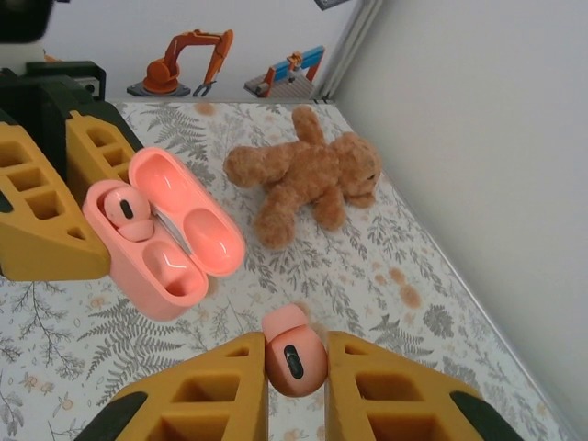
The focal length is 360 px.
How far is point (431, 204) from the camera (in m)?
0.761
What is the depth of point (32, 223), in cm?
12.6
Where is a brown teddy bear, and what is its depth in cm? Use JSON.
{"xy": [307, 170], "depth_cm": 58.3}
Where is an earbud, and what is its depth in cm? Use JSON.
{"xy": [297, 363], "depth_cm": 8.3}
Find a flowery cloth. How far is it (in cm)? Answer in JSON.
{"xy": [374, 280], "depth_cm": 59.2}
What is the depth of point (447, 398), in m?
0.061
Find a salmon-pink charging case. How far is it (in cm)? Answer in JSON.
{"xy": [160, 271], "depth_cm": 14.1}
